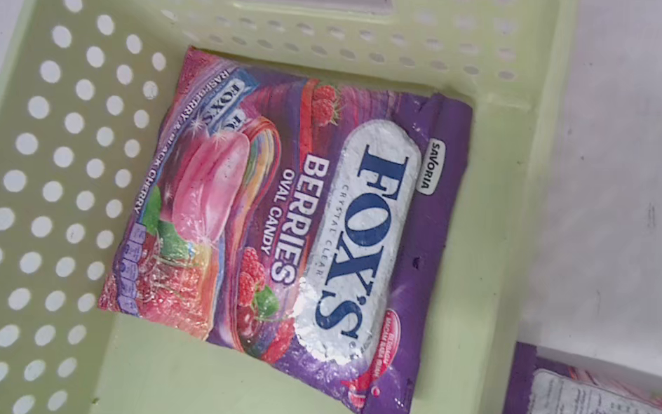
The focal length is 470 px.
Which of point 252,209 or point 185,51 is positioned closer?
point 252,209

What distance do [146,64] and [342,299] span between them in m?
0.160

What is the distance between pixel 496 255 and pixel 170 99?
0.633 ft

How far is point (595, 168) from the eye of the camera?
19.8 centimetres

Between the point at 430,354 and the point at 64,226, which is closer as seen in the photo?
the point at 430,354

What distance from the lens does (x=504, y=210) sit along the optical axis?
207mm

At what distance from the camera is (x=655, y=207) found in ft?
0.613

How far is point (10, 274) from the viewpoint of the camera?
0.737 feet

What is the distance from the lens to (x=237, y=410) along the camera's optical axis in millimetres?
232

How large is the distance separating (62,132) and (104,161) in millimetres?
23

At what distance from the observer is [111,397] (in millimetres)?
260

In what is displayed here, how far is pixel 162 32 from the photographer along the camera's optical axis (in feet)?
0.872

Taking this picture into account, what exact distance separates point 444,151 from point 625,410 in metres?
0.122

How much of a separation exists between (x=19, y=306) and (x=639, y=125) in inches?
11.39

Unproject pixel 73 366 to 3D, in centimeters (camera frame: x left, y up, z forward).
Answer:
(12.9, -7.7, 25.4)

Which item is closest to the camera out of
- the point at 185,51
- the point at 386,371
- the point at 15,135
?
the point at 386,371

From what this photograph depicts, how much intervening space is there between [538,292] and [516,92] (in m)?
0.085

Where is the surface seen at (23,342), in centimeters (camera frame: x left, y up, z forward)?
(14.0, -5.9, 23.3)

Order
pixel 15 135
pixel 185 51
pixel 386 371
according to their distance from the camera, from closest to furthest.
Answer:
pixel 386 371, pixel 15 135, pixel 185 51

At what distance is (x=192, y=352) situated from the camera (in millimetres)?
248

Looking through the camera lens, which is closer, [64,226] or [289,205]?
[289,205]

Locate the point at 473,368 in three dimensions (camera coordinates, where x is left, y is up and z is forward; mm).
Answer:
(-64, -66, 198)

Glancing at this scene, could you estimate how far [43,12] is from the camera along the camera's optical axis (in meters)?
0.222
